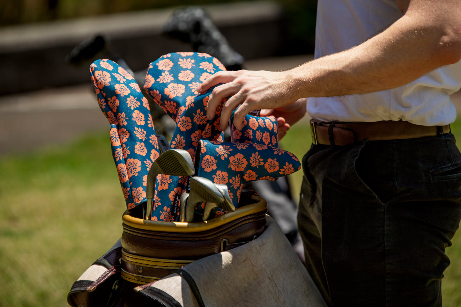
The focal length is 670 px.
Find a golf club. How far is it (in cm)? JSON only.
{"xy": [167, 168], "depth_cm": 109.0}
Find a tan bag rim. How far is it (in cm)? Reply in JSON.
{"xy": [195, 226], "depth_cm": 109.6}
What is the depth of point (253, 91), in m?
1.129
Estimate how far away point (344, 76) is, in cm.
110.0
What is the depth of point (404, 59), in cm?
106.9
